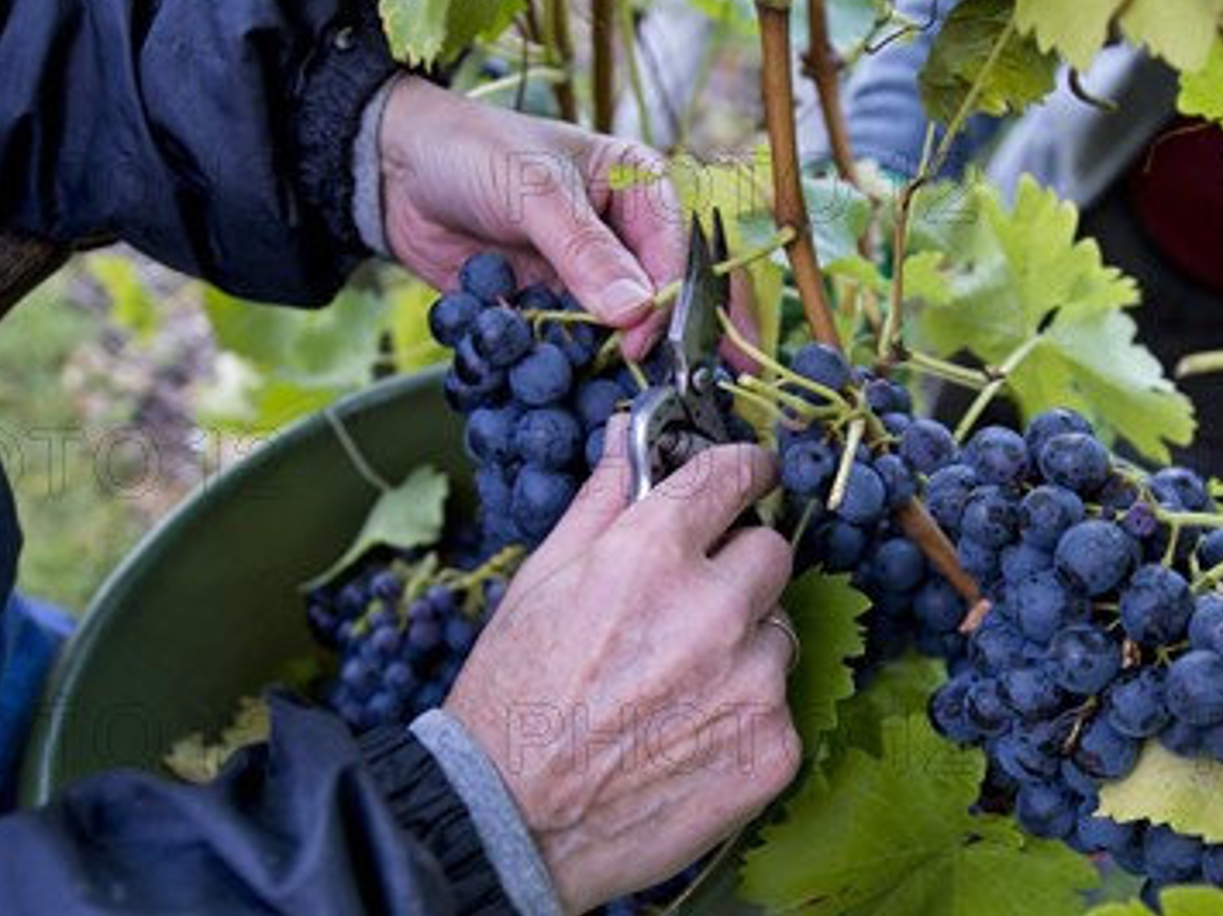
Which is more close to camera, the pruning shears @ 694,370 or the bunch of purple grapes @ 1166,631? the bunch of purple grapes
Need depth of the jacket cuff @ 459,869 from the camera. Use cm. approximately 64.7cm
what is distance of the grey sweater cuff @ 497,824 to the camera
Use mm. approximately 659mm
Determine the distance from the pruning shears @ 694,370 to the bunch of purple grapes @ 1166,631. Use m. approximately 0.180m
